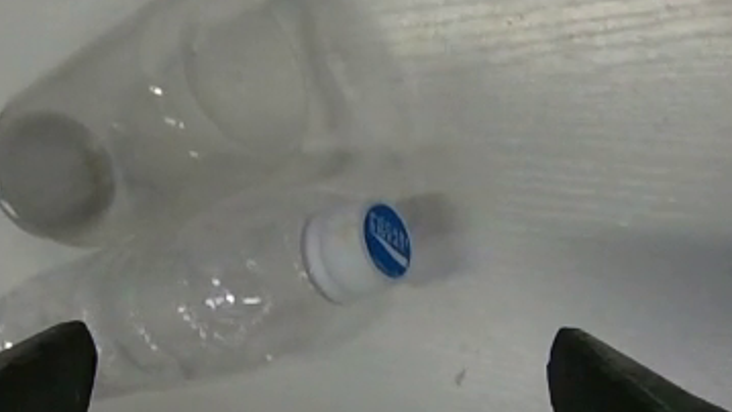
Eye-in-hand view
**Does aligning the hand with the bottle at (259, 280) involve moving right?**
no

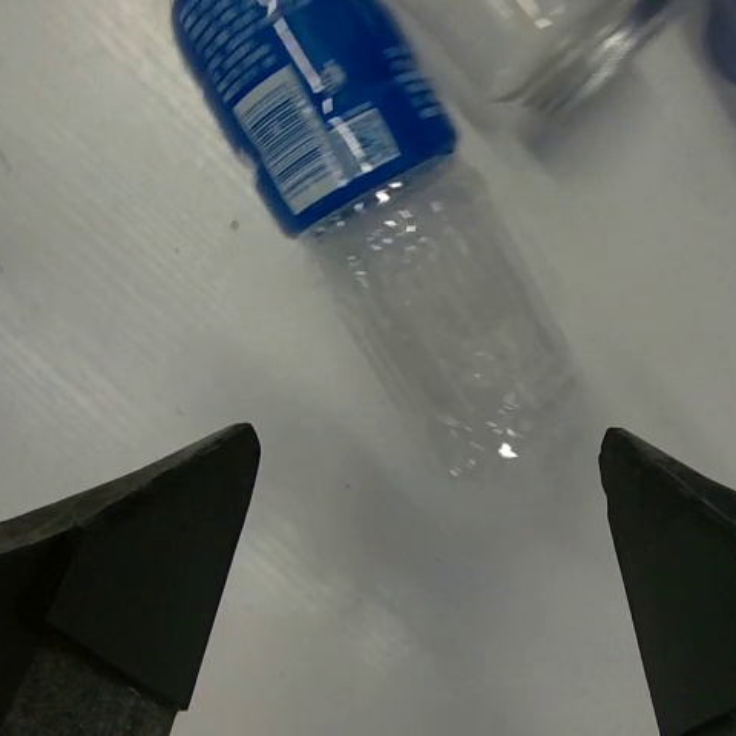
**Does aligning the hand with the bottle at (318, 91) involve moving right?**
no

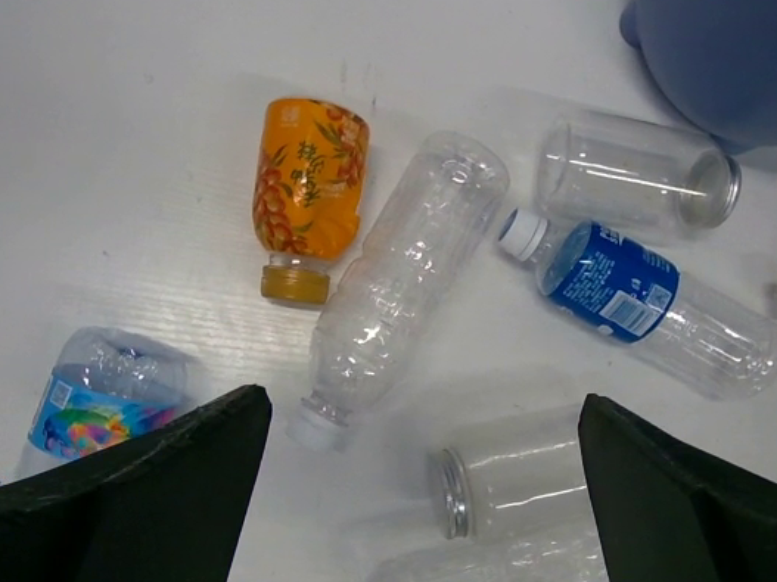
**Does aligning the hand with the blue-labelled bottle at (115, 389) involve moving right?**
no

